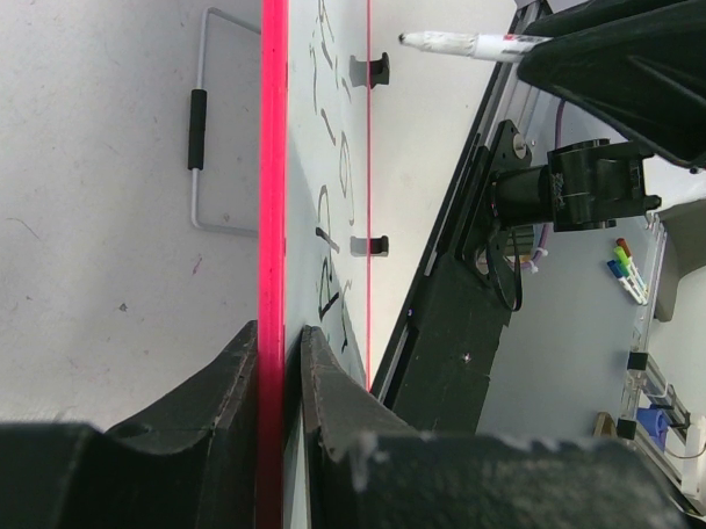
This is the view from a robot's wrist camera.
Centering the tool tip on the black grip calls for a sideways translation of 66 mm to the left.
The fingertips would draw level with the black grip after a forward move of 226 mm.
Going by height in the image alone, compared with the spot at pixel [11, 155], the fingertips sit lower.
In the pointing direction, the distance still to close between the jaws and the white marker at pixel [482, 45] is 116 mm.
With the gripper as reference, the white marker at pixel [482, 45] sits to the right.
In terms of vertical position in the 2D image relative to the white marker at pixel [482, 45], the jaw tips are further down.
